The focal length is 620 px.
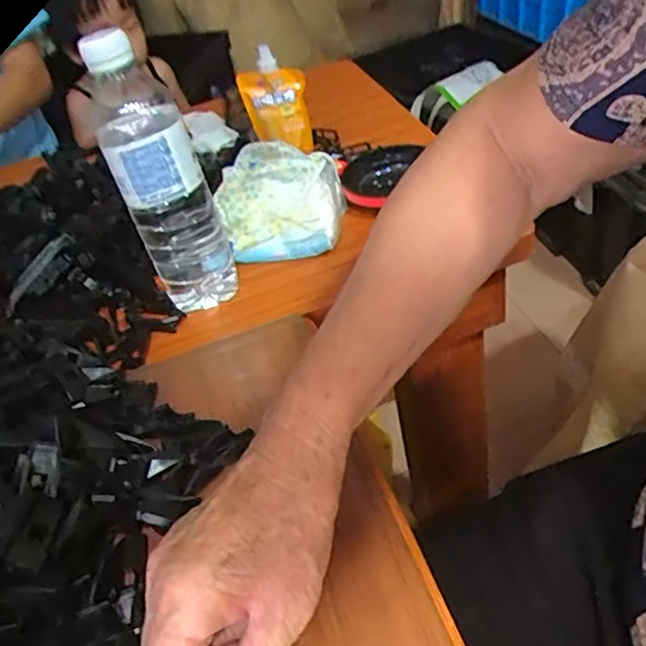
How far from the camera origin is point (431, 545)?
1.558ft

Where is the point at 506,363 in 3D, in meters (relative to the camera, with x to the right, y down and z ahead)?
(0.386, 0.084, 1.301)

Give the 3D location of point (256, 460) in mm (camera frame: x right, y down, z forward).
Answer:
(-29, 61, 274)

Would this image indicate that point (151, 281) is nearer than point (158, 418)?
No

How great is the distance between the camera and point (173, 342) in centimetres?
48.9

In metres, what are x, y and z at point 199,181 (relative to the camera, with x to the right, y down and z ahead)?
(-0.090, -0.104, 0.454)

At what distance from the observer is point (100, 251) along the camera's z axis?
1.749 ft

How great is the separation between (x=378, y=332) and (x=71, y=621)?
20.4 centimetres

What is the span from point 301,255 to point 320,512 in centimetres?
31.2

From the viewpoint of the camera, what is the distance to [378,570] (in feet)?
1.05

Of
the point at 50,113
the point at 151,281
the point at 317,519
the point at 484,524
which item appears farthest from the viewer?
the point at 50,113

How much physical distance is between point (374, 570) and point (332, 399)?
4.09 inches

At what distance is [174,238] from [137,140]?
0.08 m

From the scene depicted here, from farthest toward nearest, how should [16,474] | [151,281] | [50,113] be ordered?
1. [50,113]
2. [151,281]
3. [16,474]

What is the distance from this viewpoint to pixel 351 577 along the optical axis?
320 millimetres

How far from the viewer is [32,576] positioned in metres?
0.30

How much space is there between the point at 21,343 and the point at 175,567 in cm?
31.3

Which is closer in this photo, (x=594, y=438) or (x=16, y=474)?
(x=16, y=474)

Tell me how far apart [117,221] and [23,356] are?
0.511ft

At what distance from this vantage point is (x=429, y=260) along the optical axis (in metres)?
0.32

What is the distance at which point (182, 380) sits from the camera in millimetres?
448

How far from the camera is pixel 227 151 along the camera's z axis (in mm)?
729

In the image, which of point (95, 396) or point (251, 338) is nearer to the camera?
point (95, 396)
